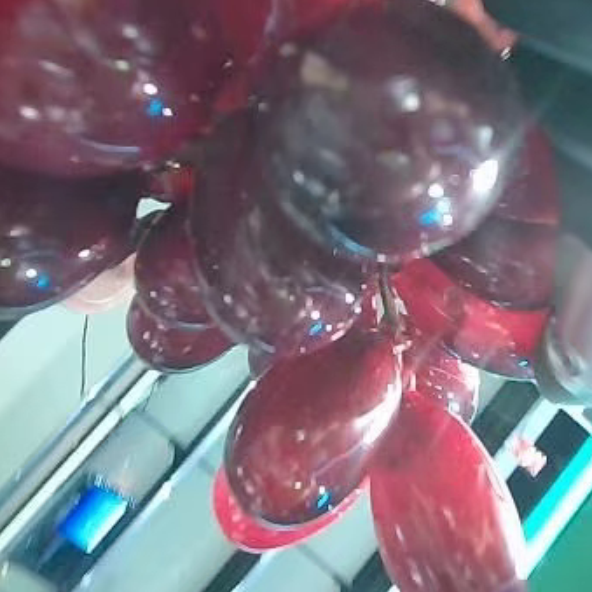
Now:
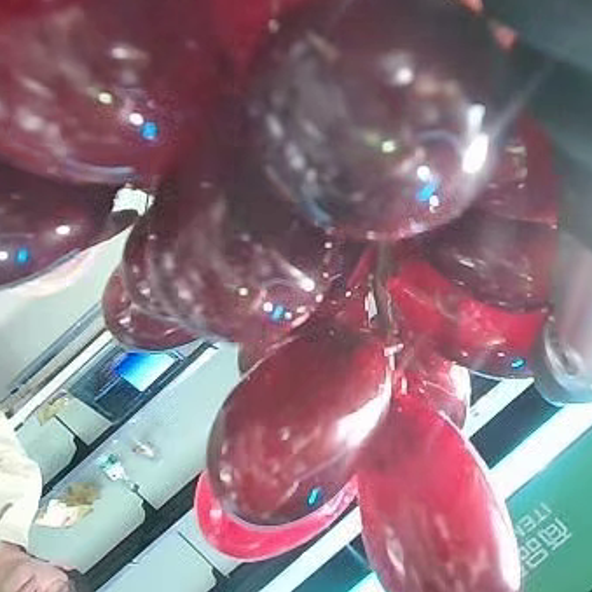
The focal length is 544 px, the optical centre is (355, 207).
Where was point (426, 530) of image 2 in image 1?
moved
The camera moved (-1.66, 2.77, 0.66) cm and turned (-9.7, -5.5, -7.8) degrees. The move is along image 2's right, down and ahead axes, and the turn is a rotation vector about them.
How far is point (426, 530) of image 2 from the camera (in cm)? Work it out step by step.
Same point in image 1: it moved, so can't triangulate
Depth by eye ≈ 8.4 cm
